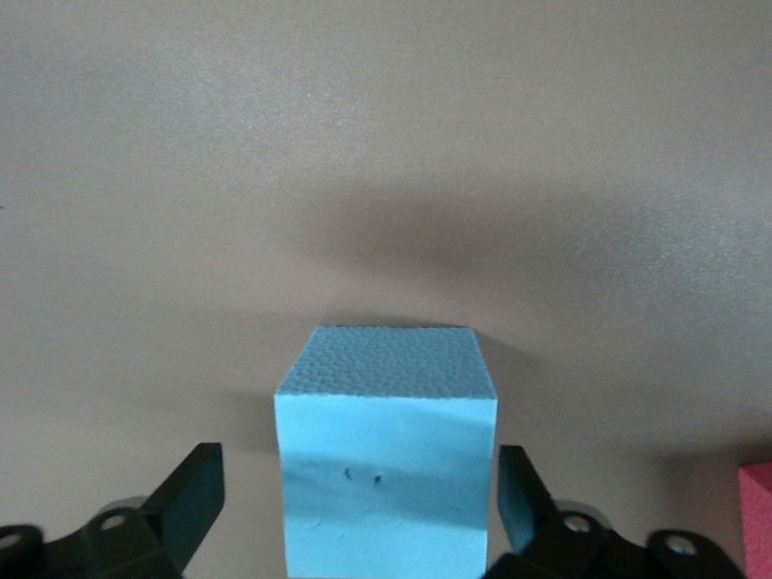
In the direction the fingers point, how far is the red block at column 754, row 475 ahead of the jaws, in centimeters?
About 1.4cm
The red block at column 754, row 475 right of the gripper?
Yes
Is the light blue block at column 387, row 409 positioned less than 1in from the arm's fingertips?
No
